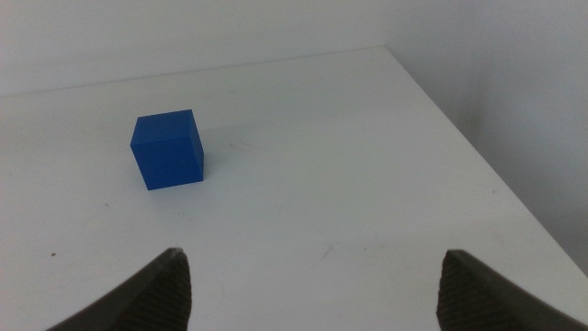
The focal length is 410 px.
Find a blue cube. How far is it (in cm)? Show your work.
Pixel: (167, 148)
Opposite edges: (160, 114), (173, 185)
Size in pixels = √((173 - 160)² + (185 - 114)²) = 72 px
Real size ≈ 6.8 cm
Depth = focal length · real size / size in pixels = 410 · 6.8 / 72 = 38.7 cm
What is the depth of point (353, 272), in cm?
28.8
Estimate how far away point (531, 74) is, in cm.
51.0
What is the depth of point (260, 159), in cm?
41.2
